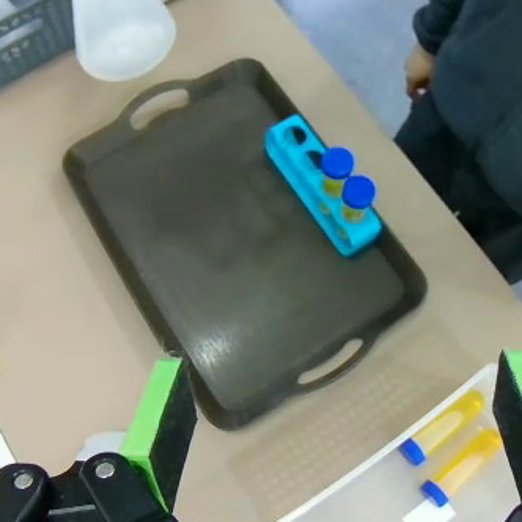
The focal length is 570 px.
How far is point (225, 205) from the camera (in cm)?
67.1
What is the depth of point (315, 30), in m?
1.95
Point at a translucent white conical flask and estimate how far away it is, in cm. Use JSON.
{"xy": [123, 25], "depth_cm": 39.6}
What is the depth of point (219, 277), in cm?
63.6
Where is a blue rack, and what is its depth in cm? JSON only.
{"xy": [294, 148], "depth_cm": 64.6}
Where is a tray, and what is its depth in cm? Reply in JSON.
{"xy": [235, 277], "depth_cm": 63.8}
